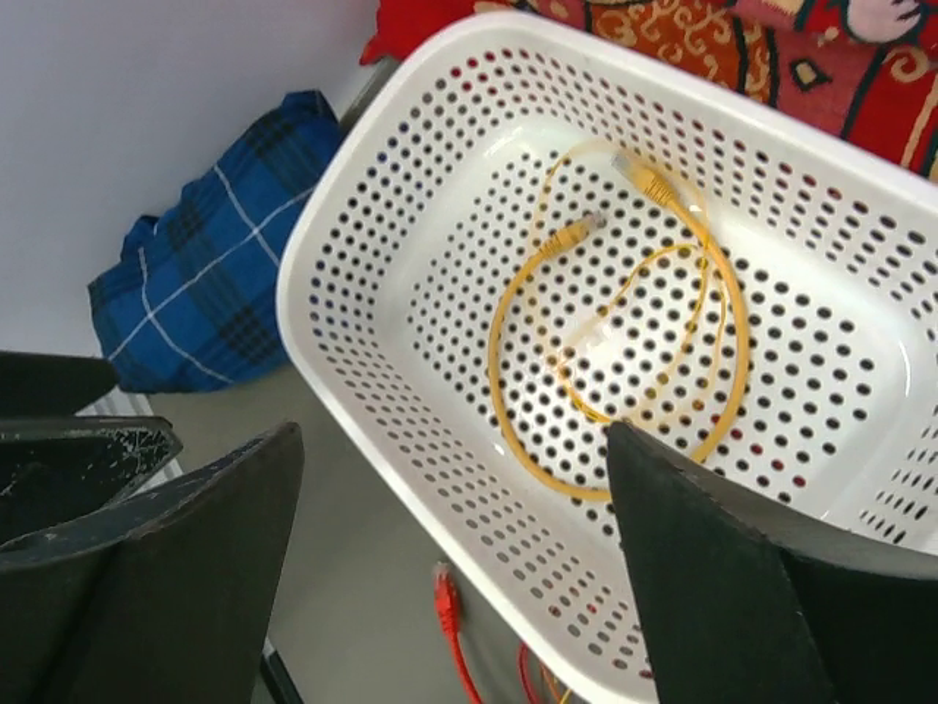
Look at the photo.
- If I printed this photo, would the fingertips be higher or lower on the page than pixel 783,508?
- Higher.
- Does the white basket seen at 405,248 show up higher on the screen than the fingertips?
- Yes.
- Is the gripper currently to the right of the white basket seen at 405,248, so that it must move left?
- yes
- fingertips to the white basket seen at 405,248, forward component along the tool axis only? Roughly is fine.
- 0.25 m.
